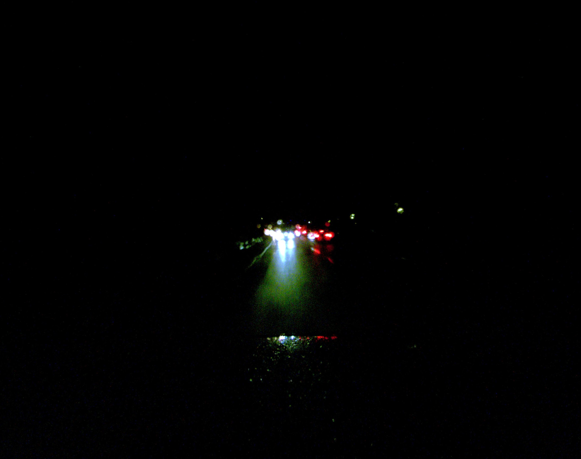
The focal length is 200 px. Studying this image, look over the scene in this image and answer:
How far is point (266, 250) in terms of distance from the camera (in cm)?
1574

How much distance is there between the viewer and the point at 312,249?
15668 mm

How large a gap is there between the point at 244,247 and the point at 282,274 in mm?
8458

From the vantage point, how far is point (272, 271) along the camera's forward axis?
8448mm

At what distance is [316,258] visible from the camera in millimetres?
10981

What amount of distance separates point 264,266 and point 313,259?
2669mm

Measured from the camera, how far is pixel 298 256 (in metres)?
12.6

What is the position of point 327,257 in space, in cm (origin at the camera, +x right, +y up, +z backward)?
(191, -139, -1098)

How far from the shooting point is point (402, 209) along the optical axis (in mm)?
62899

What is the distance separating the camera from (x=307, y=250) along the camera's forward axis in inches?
608

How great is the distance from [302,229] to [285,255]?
2964 centimetres

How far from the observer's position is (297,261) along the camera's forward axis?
10179 millimetres

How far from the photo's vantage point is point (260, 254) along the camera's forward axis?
12.7 metres

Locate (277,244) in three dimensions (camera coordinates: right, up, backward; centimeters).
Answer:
(-164, -146, -2373)

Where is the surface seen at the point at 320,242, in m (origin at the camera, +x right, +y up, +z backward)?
(2.88, -1.05, -20.53)
